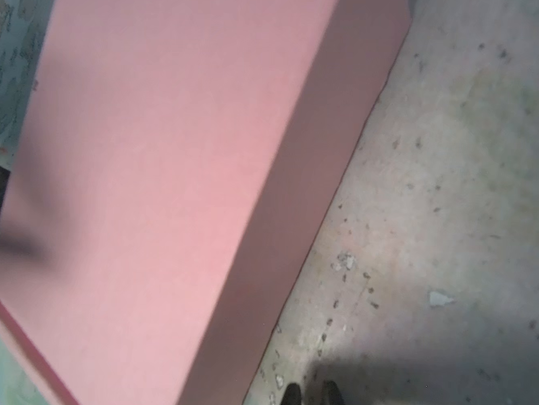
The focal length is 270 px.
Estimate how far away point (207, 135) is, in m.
0.069
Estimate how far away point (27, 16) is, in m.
0.177
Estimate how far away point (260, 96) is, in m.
0.063
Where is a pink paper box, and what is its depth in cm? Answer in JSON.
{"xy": [202, 99], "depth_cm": 7.0}
